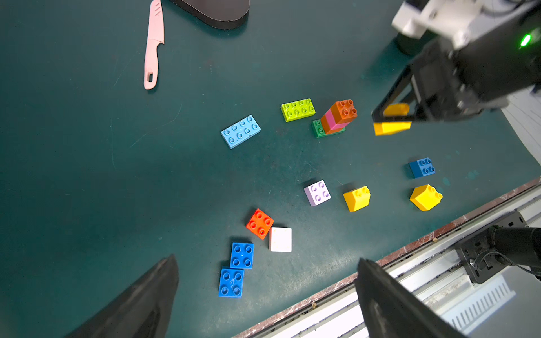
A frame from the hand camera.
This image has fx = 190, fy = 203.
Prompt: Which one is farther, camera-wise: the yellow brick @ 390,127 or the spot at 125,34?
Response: The spot at 125,34, it's more distant.

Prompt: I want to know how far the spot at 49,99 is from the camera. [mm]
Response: That's 290 millimetres.

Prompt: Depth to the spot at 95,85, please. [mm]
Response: Depth: 309 millimetres.

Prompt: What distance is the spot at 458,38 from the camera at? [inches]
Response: Roughly 7.0 inches from the viewpoint.

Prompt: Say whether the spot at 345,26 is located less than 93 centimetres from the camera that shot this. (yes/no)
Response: Yes

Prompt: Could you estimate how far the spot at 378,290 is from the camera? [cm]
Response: Maybe 7.7 centimetres.

